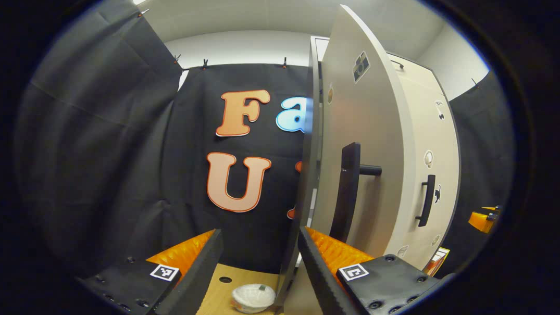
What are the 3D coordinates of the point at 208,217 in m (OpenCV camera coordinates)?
(-0.375, 0.372, 0.788)

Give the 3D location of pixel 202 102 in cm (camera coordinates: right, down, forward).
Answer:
(-45.9, -37.9, 88.2)

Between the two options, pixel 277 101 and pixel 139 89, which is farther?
pixel 277 101

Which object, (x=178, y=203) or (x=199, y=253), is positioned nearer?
(x=199, y=253)

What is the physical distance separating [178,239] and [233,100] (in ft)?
3.19

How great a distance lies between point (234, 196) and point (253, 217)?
0.504 ft

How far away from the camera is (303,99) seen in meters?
0.89

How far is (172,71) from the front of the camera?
29.75 inches

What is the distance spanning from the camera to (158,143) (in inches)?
27.22

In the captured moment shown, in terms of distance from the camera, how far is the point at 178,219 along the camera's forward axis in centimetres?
73.5

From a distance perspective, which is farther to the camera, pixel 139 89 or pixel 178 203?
pixel 178 203

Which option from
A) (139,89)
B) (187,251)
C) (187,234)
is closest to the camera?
(187,251)

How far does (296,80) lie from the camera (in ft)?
3.07

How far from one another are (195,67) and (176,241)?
133.1cm

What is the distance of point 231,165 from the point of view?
0.81 m

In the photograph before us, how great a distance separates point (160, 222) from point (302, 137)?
0.91 metres

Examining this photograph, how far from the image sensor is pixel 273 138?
2.789ft

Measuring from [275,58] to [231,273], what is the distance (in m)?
1.64

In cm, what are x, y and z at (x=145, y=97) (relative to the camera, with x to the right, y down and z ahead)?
(-64.7, -33.7, 56.5)

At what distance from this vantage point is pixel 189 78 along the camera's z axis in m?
0.90

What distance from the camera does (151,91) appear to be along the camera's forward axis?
1.980 feet

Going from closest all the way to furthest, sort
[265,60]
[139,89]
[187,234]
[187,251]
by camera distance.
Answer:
[187,251], [139,89], [187,234], [265,60]

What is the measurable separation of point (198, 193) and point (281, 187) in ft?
1.46
